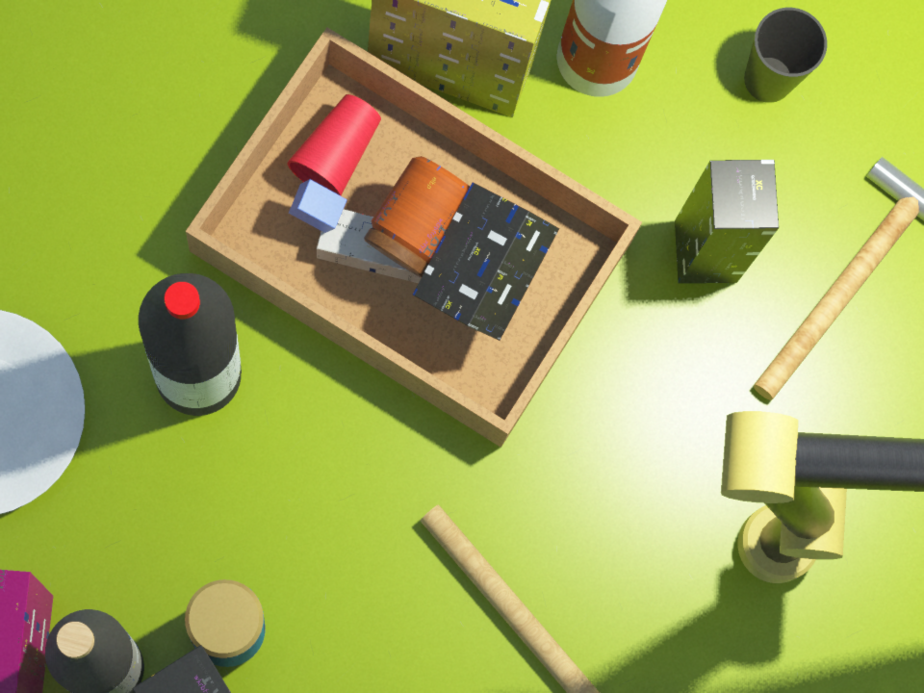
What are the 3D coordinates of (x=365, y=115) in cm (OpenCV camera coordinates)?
(-9.9, -23.7, 224.6)

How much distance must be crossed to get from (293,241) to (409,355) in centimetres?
17.0

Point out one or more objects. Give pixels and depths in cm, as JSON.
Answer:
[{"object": "can", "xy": [225, 622], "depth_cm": 206.8}, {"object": "cup", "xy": [336, 144], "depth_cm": 223.0}]

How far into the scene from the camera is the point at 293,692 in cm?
216.6

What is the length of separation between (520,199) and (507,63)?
0.176 m

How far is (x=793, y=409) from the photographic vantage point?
7.439 feet

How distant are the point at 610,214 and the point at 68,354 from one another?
0.569 m

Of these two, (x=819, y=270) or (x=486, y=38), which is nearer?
(x=486, y=38)

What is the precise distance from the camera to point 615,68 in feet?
7.374

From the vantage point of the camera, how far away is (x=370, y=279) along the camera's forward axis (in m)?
2.263

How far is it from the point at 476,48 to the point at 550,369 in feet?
1.084

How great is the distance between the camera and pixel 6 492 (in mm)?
2176

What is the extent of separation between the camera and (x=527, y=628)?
217.1cm

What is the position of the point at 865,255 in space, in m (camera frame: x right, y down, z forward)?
(0.421, -0.095, 2.285)

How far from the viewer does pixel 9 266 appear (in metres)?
2.243

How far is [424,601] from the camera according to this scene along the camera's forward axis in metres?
2.196

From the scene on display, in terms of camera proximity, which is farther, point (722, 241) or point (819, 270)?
point (819, 270)
